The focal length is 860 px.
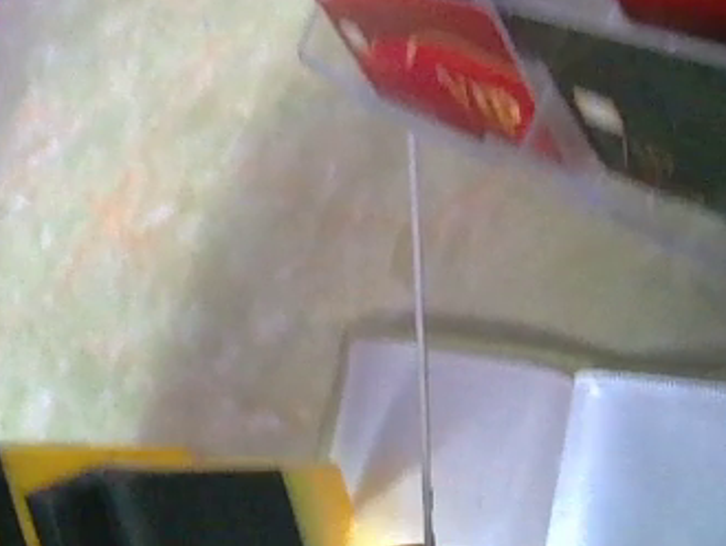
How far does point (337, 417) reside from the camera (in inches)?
9.87

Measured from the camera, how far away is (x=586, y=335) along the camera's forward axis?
19.5 cm

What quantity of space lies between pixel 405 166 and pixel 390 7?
0.058 metres

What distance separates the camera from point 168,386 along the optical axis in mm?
323

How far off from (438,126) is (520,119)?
5.0 centimetres

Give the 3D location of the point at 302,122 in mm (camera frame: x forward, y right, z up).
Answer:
(301, -21, 53)

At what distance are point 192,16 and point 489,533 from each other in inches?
10.88

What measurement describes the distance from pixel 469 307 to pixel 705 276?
6.5cm

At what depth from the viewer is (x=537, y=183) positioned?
21.7 centimetres

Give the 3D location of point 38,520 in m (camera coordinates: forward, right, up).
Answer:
(0.166, -0.061, -0.047)

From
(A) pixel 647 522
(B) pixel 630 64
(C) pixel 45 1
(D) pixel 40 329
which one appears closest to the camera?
(B) pixel 630 64

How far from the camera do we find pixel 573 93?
6.88 inches

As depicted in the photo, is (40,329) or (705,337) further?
(40,329)

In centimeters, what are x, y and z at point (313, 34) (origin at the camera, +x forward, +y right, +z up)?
(31.0, -1.8, 8.6)

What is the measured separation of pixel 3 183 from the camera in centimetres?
51.3

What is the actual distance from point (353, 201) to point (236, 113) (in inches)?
3.51

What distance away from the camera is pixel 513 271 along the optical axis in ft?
0.706

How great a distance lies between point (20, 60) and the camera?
0.546 m

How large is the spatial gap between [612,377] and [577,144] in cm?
5.4

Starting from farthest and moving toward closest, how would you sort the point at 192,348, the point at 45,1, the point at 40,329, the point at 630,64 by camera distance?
the point at 45,1
the point at 40,329
the point at 192,348
the point at 630,64

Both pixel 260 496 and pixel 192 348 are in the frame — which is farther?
pixel 192 348

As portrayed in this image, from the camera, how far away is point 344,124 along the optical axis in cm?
28.3

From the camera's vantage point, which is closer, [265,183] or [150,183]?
[265,183]
